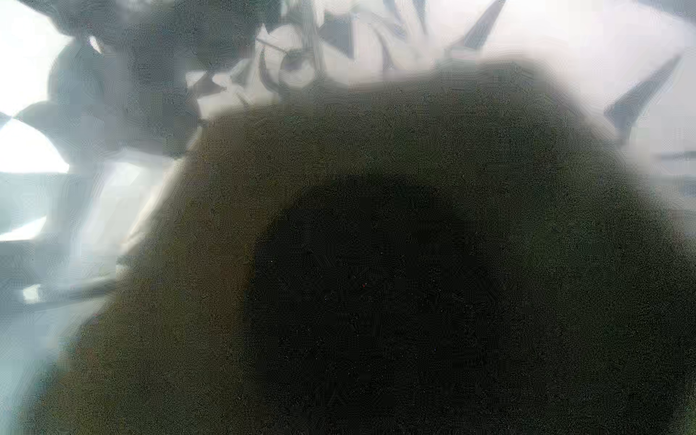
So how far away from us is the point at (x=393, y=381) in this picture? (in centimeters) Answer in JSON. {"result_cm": 9.5}
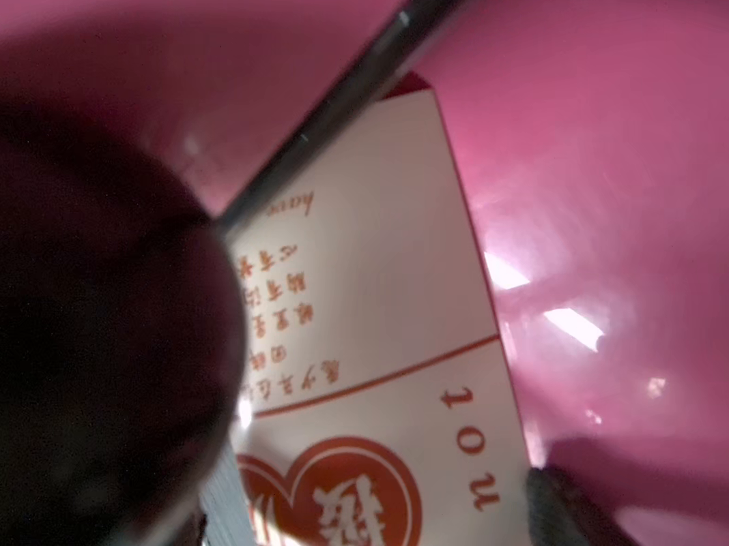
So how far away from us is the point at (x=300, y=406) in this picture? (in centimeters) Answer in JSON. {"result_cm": 9.3}
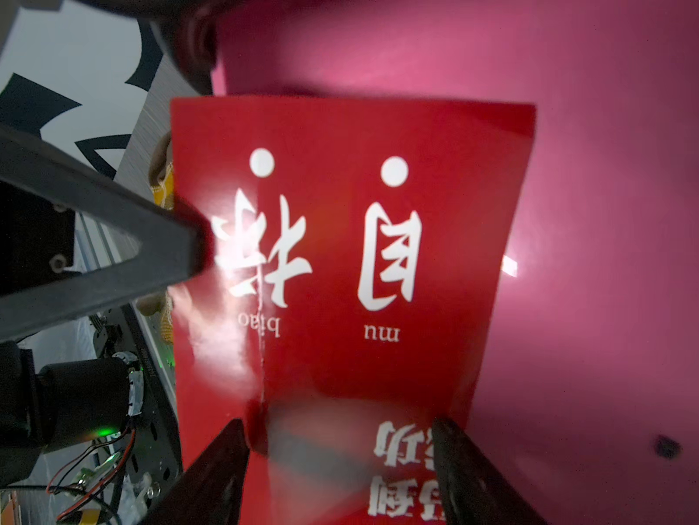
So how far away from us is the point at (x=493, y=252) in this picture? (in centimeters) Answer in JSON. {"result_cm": 8.5}
